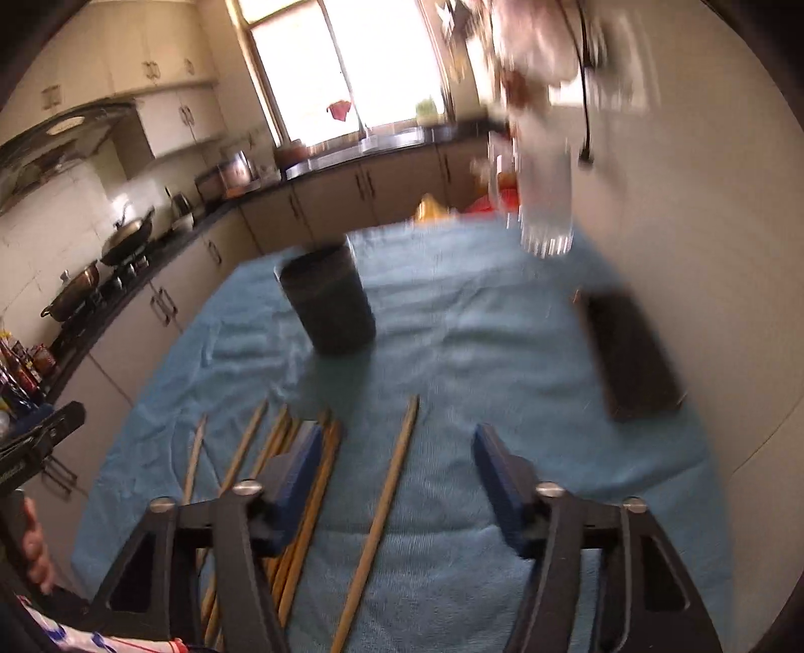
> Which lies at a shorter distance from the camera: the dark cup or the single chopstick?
the single chopstick
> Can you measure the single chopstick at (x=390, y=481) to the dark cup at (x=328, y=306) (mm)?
169 mm
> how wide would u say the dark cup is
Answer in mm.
71 mm
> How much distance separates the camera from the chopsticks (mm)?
263 mm
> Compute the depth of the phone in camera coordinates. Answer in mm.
223 mm
